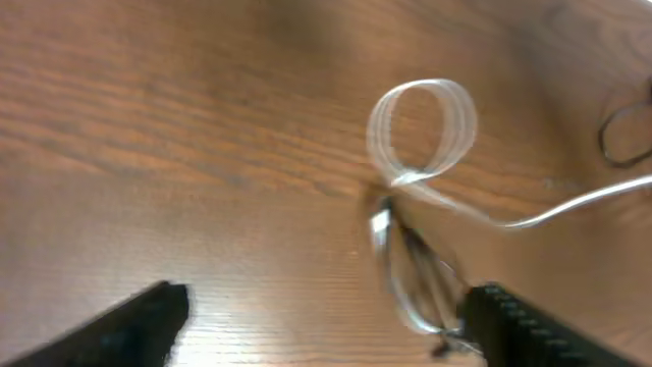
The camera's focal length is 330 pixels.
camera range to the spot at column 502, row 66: 40.0cm.
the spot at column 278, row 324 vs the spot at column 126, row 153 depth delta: 4.2cm.
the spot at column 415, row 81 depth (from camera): 35.4cm.
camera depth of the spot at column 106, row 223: 25.2cm.
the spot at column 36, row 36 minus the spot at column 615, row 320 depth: -23.8cm.
